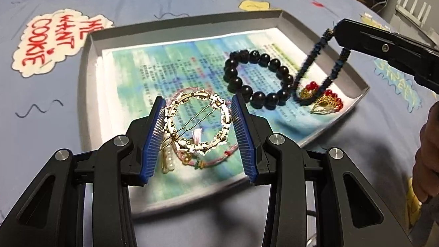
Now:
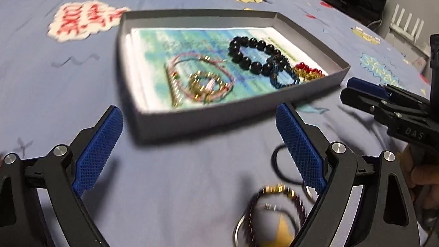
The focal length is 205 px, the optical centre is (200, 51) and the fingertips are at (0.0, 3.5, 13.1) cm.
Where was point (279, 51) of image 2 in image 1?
[286, 68]
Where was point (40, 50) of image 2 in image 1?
[5, 91]
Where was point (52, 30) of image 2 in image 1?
[16, 60]
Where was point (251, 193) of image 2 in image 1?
out of view
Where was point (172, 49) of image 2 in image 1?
[152, 77]
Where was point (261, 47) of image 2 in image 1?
[264, 62]
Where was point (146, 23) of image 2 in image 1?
[121, 42]
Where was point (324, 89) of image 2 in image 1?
[339, 118]
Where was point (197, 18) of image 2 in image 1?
[184, 28]
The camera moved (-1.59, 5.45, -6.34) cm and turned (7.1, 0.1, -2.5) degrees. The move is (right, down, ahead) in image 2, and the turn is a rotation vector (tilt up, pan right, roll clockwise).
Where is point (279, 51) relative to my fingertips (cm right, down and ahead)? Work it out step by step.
Same point in image 1: (286, 68)
Lens distortion: small
Without the rotation = (286, 68) rotated by (-7.1, -0.1, 2.5) degrees = (286, 98)
Shift in y = 98 − 51 = 47 px
Pixels from centre = 98 − 51 = 47 px
Depth = (focal length × move down − pixels from centre × move ahead) ÷ shift = (205 × 5.45 − 47 × (-6.34)) ÷ 47 = (1117.25 − (-297.98)) ÷ 47 = 1415.23 ÷ 47 = 30.1 cm
Right of the camera ≈ 12.3 cm
Down from the camera ≈ 0.0 cm
Offset = (right, down, depth) − fingertips = (12.3, 0.0, 30.1) − (0.0, 3.5, 13.1) = (12.3, -3.5, 17.0) cm
Would closing now pinch that exact spot? no
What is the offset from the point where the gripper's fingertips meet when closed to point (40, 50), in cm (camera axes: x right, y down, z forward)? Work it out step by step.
Same point in image 1: (5, 91)
Lens distortion: too large to triangulate
Depth by eye ≈ 20.3 cm
Right of the camera ≈ -20.3 cm
Down from the camera ≈ -0.2 cm
Offset = (right, down, depth) − fingertips = (-20.3, -0.2, 20.3) − (0.0, 3.5, 13.1) = (-20.3, -3.7, 7.2) cm
Would closing now pinch that exact spot? no
